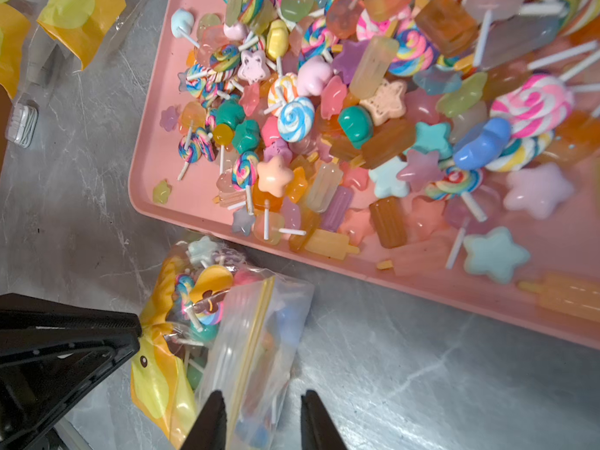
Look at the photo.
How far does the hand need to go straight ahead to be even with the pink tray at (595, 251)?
4.8 cm.
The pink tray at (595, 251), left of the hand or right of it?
Right.
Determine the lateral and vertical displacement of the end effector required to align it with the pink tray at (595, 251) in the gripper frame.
14.2 cm right; 2.8 cm up.
